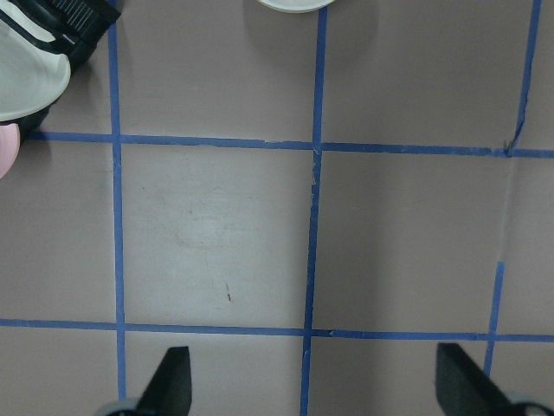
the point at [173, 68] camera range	468 millimetres
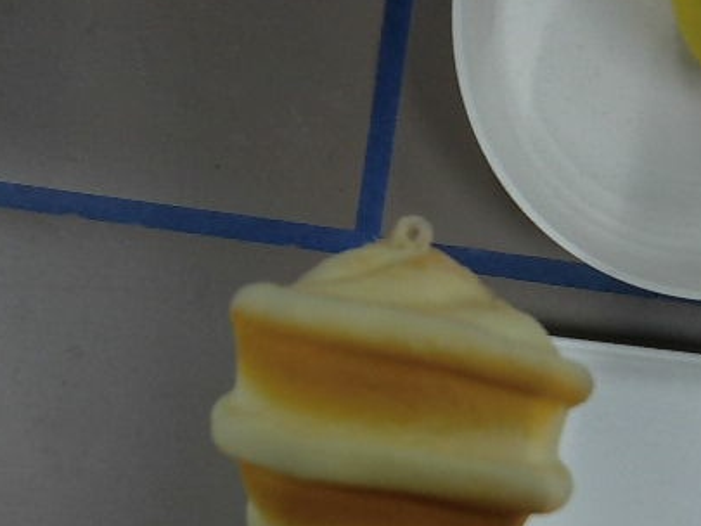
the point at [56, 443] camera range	329 millimetres
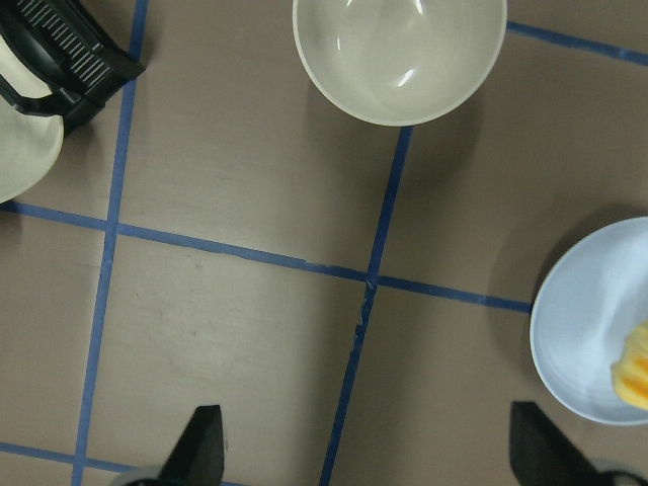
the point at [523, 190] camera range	427 millimetres
